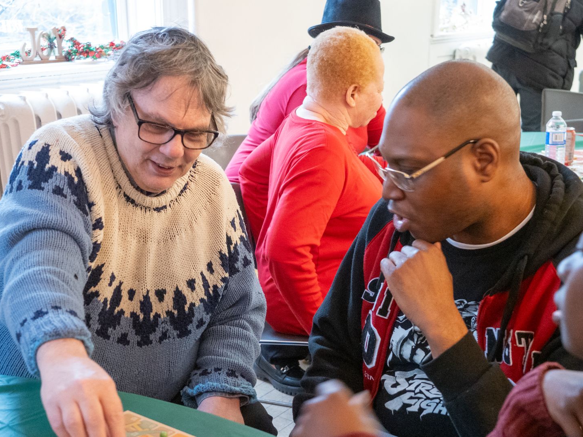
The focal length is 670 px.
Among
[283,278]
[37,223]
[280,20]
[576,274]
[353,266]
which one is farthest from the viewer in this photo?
[280,20]

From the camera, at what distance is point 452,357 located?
1.18 m

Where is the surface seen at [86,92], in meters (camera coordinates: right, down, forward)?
(-1.08, -0.67, 3.56)

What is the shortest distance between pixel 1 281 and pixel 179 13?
9.86 feet

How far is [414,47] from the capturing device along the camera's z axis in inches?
229

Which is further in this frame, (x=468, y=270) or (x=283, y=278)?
(x=283, y=278)

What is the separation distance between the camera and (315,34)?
344 cm

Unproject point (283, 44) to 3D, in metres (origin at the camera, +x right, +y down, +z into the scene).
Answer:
(-0.05, -1.22, 4.69)

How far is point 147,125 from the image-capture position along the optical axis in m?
1.54

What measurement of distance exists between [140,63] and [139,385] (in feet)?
2.45

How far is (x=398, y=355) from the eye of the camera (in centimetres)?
145

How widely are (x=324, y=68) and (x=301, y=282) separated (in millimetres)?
821

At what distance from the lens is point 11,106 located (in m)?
3.19

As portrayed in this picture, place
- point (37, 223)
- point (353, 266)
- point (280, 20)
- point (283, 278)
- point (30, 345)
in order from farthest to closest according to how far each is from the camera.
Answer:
point (280, 20), point (283, 278), point (353, 266), point (37, 223), point (30, 345)

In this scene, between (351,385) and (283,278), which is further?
(283,278)

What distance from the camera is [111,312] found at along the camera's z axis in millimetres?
1528

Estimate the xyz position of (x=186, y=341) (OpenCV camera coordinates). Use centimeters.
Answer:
(-26, 30, 164)

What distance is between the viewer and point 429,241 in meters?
1.37

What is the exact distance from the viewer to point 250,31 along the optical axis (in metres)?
4.43

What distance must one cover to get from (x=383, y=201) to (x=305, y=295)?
77 cm

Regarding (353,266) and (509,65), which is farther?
(509,65)

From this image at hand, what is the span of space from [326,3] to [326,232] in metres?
1.65

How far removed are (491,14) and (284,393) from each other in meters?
5.69
